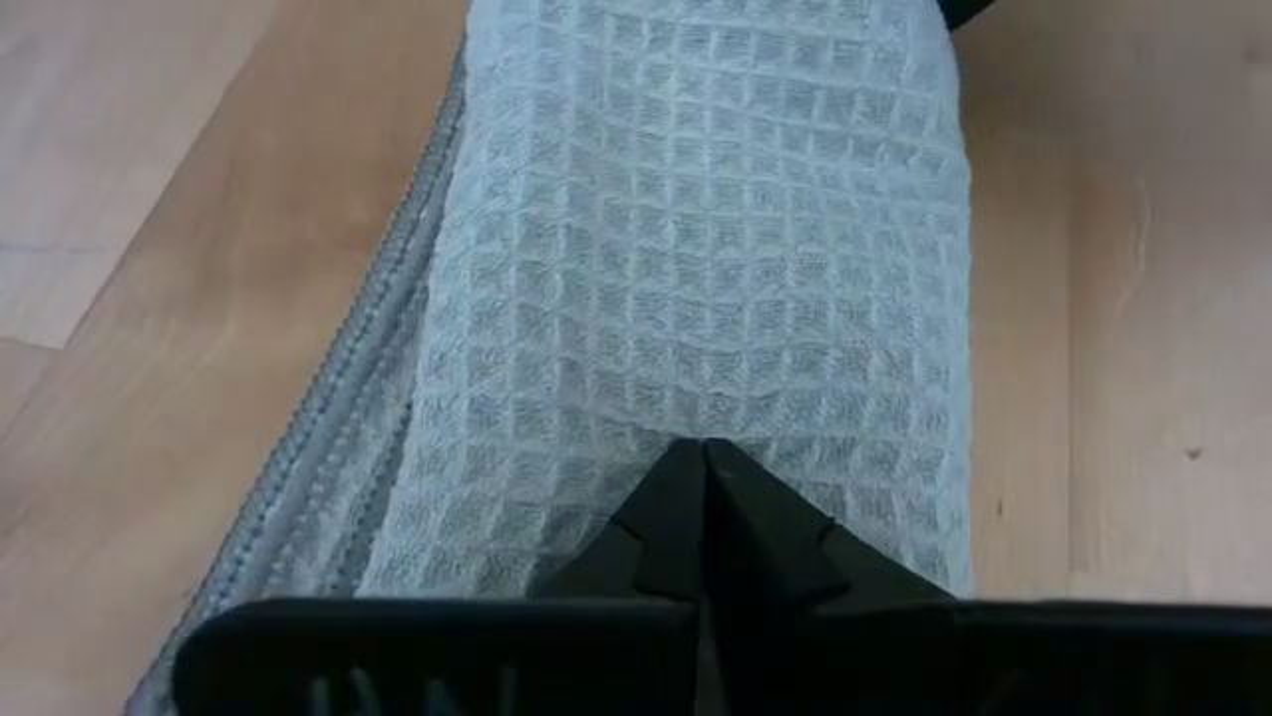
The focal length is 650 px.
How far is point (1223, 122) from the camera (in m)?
0.127
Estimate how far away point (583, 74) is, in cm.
11.2
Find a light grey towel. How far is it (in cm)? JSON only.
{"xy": [700, 275], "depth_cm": 10.7}
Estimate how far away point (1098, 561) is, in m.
0.098
